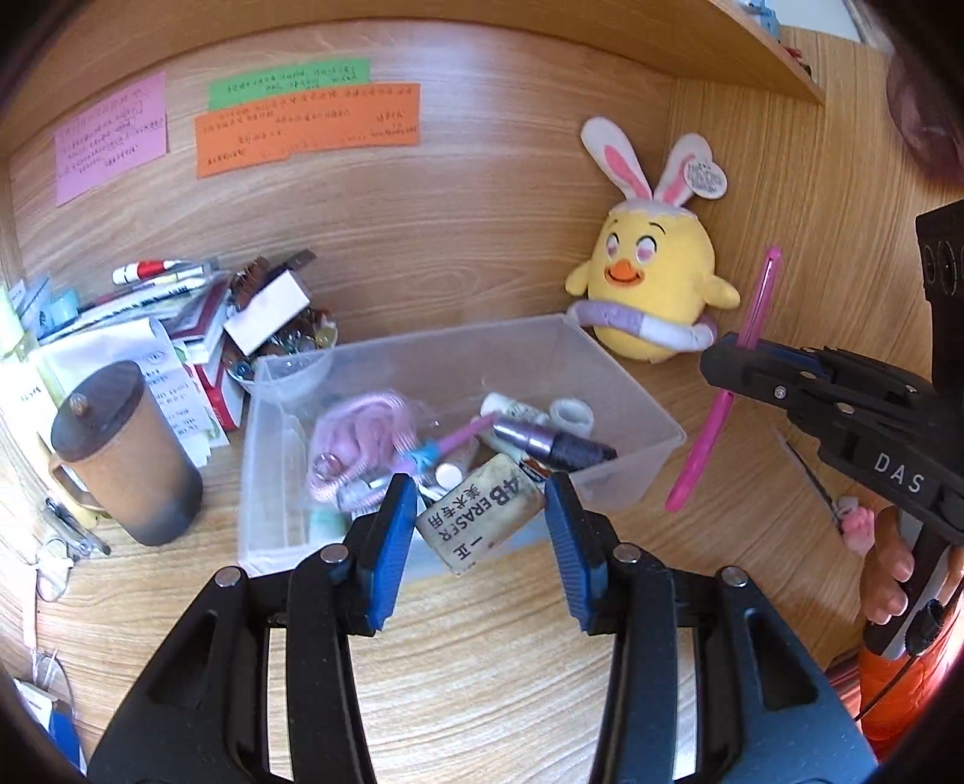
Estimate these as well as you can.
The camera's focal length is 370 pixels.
For a person standing opposite the camera and facing it, which side of the beige eraser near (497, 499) is the yellow chick plush on from their point of view, left or right?
(1) right (2) left
(2)

In standard image pixel coordinates, would the check x(the yellow chick plush) > x(the beige eraser) pass?
(1) yes (2) no
(1)

Subtracting the camera distance of the yellow chick plush from that of the beige eraser, is the result negative or positive?
(1) negative (2) positive
(1)

Judging sizes from this photo as if everything were the same distance away, would you overestimate or underestimate the size of the yellow chick plush relative to the beige eraser?
(1) overestimate (2) underestimate
(2)

